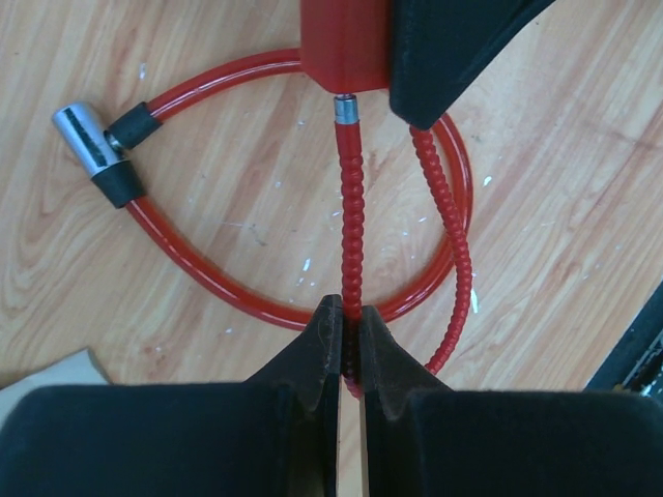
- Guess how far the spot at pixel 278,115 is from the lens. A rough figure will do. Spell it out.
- twenty-seven centimetres
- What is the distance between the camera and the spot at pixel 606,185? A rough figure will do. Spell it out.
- twenty-seven centimetres
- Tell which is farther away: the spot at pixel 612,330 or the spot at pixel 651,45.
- the spot at pixel 612,330
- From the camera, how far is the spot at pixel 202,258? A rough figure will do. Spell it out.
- twenty-nine centimetres
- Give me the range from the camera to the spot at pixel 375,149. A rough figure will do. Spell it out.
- twenty-seven centimetres
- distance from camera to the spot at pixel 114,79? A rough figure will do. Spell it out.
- twenty-seven centimetres
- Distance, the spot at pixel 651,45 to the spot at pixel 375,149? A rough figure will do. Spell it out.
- seventeen centimetres
